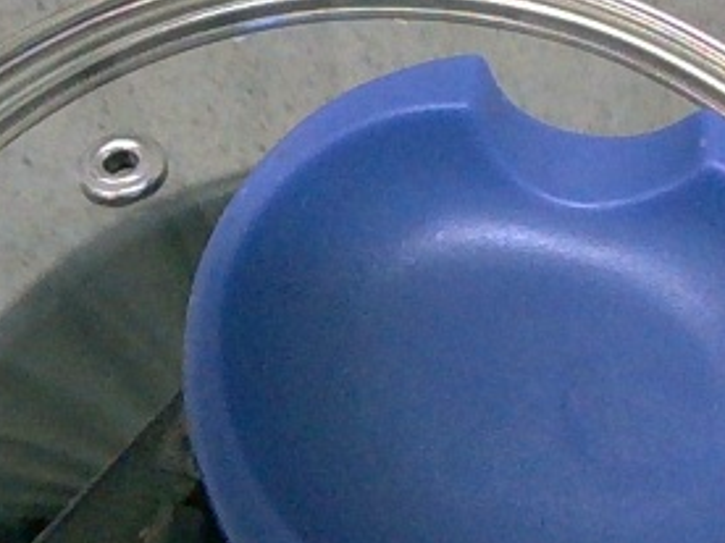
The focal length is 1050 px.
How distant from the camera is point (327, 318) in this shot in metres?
0.087

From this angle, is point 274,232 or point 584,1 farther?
point 584,1

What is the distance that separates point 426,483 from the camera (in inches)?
3.32

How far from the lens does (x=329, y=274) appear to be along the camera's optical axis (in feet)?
0.287

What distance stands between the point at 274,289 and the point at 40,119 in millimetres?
74

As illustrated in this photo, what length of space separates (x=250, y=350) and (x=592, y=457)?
0.029 meters

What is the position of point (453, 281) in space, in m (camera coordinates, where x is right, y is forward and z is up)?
(0.008, 0.091, -0.001)

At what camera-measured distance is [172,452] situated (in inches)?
3.12

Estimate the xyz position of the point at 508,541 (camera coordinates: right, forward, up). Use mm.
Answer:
(11, 83, -21)

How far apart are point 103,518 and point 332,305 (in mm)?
24

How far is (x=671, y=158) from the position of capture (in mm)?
91

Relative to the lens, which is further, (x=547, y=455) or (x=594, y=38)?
(x=594, y=38)

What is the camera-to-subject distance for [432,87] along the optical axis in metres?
0.087

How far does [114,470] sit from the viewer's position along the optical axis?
0.079 metres

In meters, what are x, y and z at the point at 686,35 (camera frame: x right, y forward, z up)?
(0.052, 0.161, 0.038)

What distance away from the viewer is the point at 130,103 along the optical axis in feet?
0.495

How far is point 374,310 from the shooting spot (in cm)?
8.9

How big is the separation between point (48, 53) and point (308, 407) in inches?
3.24

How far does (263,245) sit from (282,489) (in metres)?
0.018
